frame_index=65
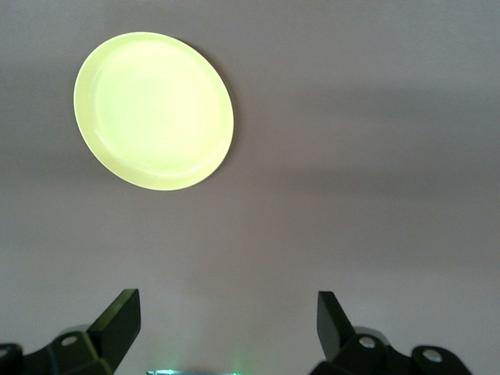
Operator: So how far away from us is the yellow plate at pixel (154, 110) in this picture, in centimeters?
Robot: Maybe 36.2 cm.
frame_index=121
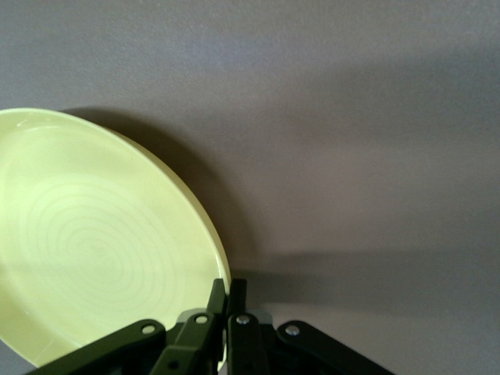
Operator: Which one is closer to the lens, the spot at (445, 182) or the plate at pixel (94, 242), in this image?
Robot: The spot at (445, 182) is nearer the lens.
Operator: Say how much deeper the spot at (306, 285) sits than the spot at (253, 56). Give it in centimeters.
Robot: Just about 3.5 cm.
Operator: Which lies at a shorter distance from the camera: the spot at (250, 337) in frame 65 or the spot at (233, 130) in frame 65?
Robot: The spot at (233, 130) in frame 65 is closer.
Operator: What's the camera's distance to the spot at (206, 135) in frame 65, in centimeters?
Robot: I'd say 37.3 cm.
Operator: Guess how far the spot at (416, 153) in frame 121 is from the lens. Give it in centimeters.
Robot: It's roughly 12.3 cm from the lens.
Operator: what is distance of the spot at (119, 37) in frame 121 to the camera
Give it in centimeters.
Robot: The camera is 13.1 cm from the spot at (119, 37) in frame 121.
